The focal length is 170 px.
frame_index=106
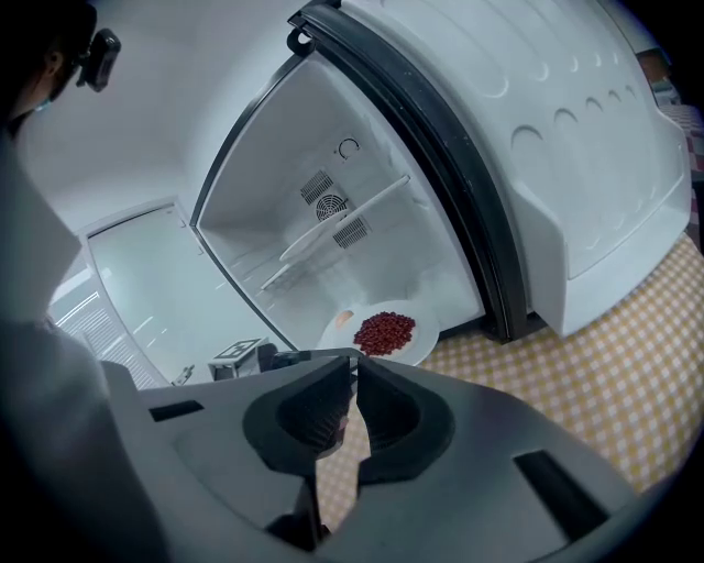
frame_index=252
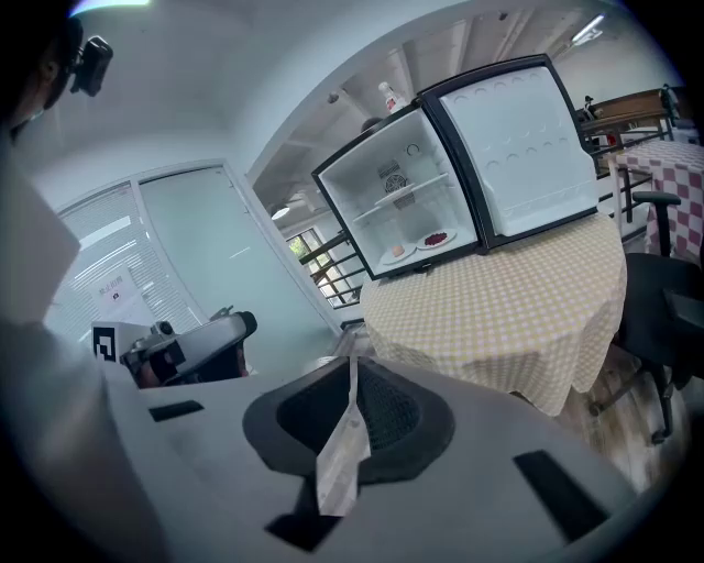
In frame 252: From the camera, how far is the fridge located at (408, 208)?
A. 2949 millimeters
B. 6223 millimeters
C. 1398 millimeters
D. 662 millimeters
D
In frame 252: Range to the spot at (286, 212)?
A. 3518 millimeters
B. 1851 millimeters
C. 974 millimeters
A
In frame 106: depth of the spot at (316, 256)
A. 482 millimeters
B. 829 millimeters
A
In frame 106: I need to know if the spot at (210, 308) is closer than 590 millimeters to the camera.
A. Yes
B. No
B
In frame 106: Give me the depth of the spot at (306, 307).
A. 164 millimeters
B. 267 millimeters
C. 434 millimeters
C
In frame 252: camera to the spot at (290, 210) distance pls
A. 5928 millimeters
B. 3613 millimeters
B
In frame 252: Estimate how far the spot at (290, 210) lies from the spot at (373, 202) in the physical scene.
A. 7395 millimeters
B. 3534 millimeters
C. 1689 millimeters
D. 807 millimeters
B
